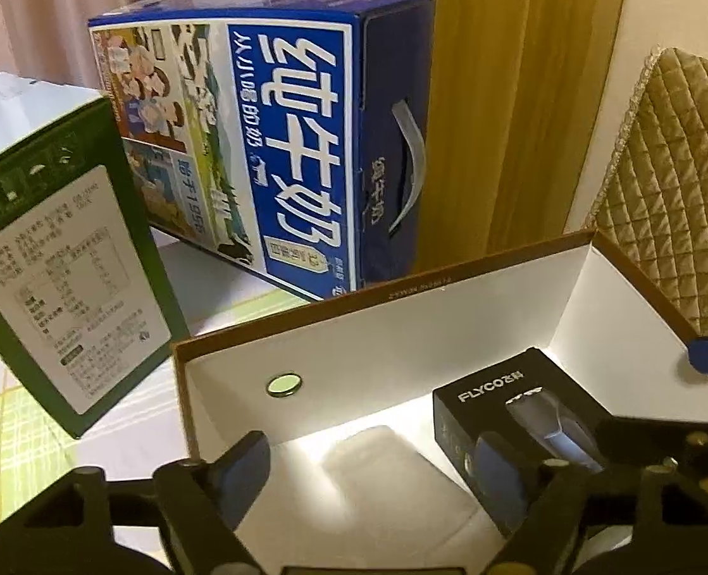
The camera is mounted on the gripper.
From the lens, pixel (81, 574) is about 2 inches away.
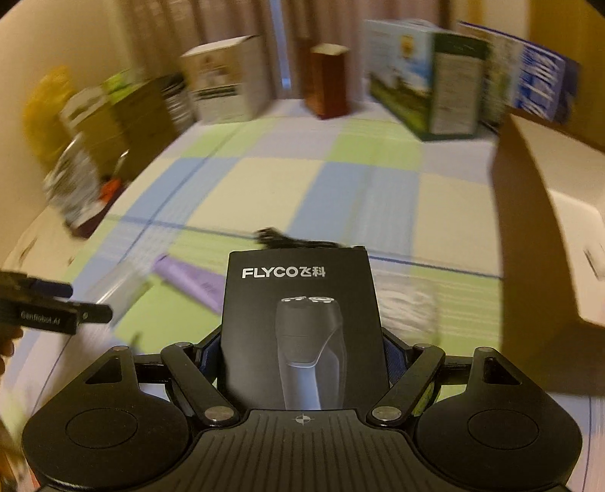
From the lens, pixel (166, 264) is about 11 inches away.
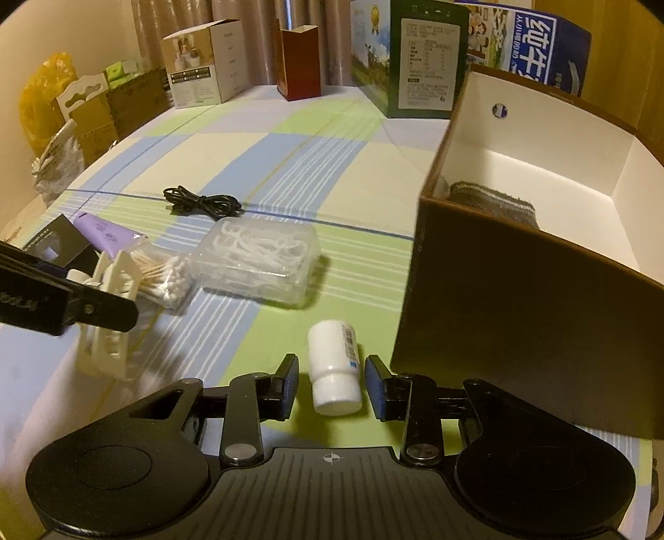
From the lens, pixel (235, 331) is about 8 inches away.
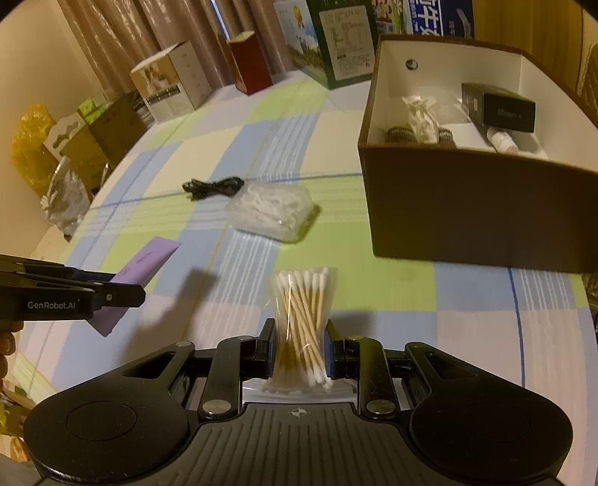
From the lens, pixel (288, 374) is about 5 inches away.
